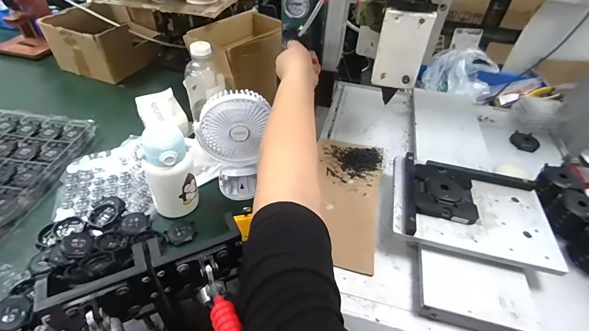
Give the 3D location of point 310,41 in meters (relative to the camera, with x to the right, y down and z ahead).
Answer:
(0.029, -0.227, 0.570)

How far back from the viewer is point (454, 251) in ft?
1.250

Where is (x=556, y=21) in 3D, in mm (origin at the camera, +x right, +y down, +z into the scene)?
(849, -468, 1011)

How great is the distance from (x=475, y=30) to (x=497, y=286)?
2.728 ft

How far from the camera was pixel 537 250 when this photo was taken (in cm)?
38.6

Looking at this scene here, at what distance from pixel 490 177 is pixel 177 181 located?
1.650 feet

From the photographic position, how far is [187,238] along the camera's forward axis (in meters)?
0.573

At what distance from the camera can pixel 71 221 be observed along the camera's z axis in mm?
566

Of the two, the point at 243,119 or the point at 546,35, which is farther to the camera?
the point at 546,35

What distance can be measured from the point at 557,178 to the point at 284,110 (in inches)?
16.89

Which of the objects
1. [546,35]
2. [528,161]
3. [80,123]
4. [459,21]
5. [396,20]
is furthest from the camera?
[546,35]

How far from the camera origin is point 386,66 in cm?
39.9

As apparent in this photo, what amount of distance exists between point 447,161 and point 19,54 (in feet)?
4.279

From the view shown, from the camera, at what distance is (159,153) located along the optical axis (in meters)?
0.509

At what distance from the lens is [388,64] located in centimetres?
39.7

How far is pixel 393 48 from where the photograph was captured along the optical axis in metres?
0.383

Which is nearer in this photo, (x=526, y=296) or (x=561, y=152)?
(x=526, y=296)

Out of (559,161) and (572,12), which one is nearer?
(559,161)

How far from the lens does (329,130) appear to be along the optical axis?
607mm

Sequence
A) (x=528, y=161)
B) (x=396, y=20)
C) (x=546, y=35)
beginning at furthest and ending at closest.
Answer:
(x=546, y=35), (x=528, y=161), (x=396, y=20)

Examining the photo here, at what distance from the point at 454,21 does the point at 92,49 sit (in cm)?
103.0

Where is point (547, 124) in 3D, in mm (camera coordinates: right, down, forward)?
(517, -85, 640)

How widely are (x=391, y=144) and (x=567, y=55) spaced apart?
40.37 inches
